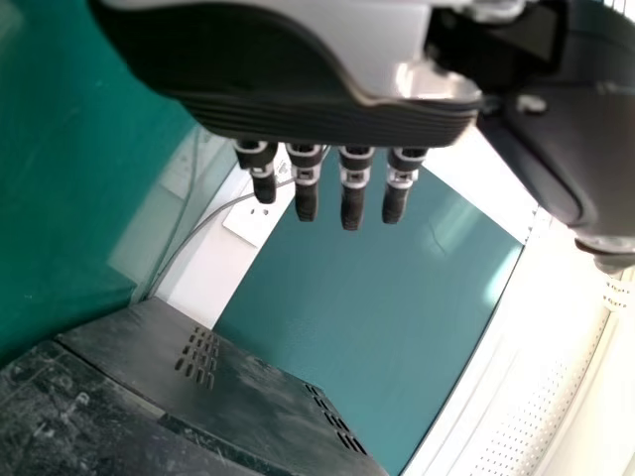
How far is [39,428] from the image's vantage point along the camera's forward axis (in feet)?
0.36

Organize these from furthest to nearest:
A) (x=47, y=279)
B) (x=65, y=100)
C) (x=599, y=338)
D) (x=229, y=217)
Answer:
(x=599, y=338) > (x=229, y=217) > (x=47, y=279) > (x=65, y=100)

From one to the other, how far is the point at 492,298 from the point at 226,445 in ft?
2.08

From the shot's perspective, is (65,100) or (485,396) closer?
(65,100)

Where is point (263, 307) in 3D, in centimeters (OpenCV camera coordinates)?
(-9.7, 12.3, 57.9)

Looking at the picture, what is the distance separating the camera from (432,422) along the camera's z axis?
2.075 ft

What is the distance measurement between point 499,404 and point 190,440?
68.5 cm

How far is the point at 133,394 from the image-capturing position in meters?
0.18

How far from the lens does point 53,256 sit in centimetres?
16.3

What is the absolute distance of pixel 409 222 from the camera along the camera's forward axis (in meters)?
0.66

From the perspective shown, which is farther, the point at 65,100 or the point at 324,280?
the point at 324,280

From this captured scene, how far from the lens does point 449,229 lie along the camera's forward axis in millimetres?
684

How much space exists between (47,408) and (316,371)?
0.50m

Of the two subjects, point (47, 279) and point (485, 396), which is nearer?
point (47, 279)

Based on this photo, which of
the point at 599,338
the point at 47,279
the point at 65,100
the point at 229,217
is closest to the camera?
the point at 65,100

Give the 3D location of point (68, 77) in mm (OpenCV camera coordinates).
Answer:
(-90, -53, 110)

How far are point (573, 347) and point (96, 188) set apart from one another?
3.051ft

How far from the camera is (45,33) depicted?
8.6 centimetres

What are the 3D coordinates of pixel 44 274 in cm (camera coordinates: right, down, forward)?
(-14.1, 2.3, 16.0)

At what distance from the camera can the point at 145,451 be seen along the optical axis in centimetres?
13.8

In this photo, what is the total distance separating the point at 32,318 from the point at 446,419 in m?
0.67

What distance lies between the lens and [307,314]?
59.5 centimetres

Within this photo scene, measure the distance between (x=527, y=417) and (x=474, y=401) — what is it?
0.16m
